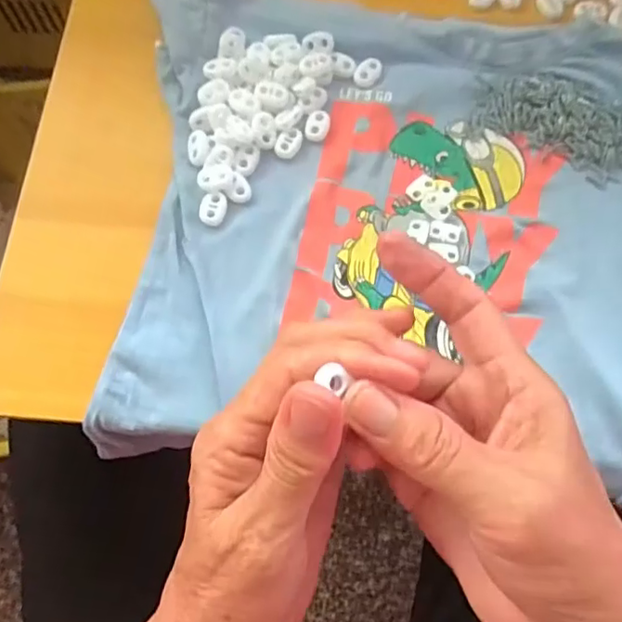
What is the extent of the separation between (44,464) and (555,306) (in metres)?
0.351

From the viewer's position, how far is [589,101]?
0.374m

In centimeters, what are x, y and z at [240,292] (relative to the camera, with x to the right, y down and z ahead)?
(-4.1, -1.1, 33.2)

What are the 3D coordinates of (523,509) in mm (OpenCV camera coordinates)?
(64, 60, 172)

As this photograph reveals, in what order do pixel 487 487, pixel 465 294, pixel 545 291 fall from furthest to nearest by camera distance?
pixel 545 291, pixel 465 294, pixel 487 487

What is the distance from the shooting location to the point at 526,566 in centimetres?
17.4

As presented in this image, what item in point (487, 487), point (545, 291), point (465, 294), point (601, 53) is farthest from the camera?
point (601, 53)

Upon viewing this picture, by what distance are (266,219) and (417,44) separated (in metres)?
0.165

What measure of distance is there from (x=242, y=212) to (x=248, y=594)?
226 mm

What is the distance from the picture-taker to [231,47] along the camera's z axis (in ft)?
1.255

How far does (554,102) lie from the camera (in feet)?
1.214

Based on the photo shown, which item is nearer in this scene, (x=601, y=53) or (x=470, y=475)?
(x=470, y=475)

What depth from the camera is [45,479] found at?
392 millimetres

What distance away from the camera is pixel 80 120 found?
37.6 centimetres

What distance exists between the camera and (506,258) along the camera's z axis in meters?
0.343

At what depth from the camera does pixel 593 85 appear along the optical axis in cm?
37.6

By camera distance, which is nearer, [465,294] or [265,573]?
[265,573]

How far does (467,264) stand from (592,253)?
7.6cm

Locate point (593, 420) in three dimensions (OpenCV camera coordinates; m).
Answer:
(0.157, 0.060, 0.313)

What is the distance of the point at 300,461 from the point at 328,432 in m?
0.014

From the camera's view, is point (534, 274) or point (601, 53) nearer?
point (534, 274)

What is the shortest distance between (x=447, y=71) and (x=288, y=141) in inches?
4.81

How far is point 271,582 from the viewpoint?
19.1 cm
